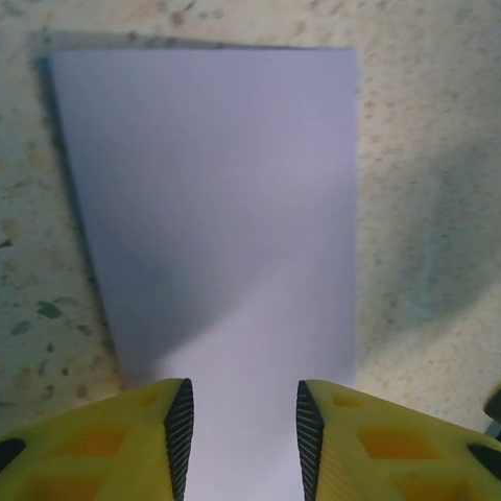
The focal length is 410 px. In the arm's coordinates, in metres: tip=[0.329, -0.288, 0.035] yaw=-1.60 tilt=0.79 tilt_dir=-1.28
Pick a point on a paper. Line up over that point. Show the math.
Paper: at (212, 157)
Spot straight below the gripper: (186, 362)
Error right in the image ~ 0.009 m
Error up in the image ~ 0.053 m
Image right, in the arm's axes = (cos(yaw), sin(yaw)) = (cos(-1.60), sin(-1.60)) = (-0.029, -1.000)
Image up, in the arm's axes = (-sin(yaw), cos(yaw)) = (1.000, -0.029)
Move = error right * image right + error up * image up = 0.009 * (-0.029, -1.000) + 0.053 * (1.000, -0.029) = (0.053, -0.011) m
New position = tip + move = (0.329, -0.288) + (0.053, -0.011) = (0.382, -0.299) m
Length of the move = sqrt(0.053**2 + (-0.011)**2) = 0.054 m
Lined up already (within 0.02 m)? 0.054 >= 0.02, so no
